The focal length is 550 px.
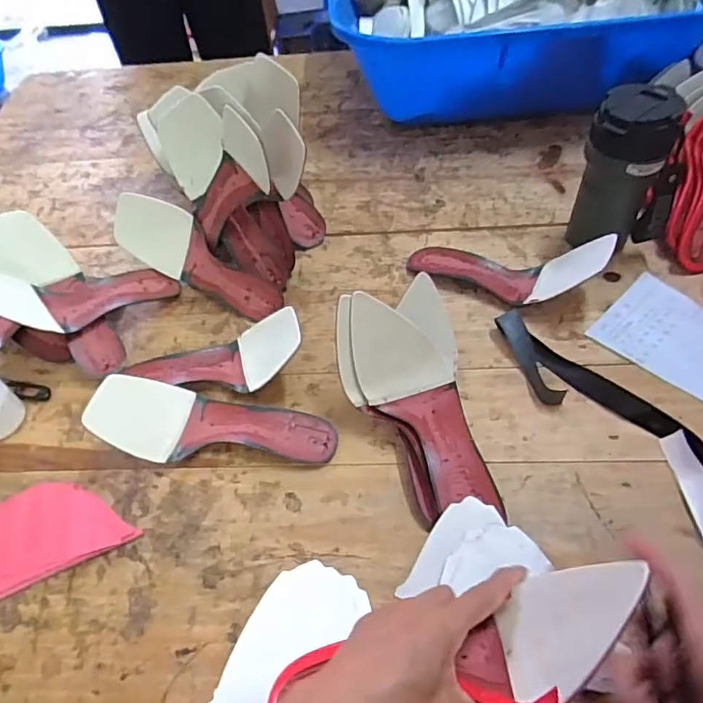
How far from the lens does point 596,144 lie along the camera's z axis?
65.1cm

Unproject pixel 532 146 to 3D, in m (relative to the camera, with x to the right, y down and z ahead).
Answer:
(0.295, -0.332, 0.923)

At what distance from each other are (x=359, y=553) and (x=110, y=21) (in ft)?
5.244

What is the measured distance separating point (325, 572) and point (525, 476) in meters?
0.216

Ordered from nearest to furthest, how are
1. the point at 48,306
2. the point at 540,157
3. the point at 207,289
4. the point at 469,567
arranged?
the point at 469,567, the point at 48,306, the point at 207,289, the point at 540,157

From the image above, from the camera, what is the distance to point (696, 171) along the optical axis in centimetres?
73.0

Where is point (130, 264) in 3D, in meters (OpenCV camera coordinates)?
(-0.318, -0.122, 0.791)

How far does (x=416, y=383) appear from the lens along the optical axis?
557 mm

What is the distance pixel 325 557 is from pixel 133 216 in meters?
0.488

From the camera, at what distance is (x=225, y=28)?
1.599m

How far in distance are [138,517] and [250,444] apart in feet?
0.419

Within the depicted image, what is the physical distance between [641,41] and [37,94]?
1118mm

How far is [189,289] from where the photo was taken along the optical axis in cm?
73.2

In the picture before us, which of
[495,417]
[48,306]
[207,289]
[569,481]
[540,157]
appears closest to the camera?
[569,481]

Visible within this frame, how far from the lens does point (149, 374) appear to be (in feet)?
2.030

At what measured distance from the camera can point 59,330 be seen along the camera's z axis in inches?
24.61

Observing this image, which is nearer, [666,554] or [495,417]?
[666,554]

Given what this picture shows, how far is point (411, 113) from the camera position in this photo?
948 millimetres

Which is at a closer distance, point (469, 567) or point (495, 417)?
point (469, 567)

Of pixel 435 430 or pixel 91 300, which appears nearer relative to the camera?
pixel 435 430

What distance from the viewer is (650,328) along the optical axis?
65.0 centimetres

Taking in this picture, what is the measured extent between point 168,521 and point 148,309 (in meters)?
0.308

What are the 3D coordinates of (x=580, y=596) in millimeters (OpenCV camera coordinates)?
(134, 144, 314)
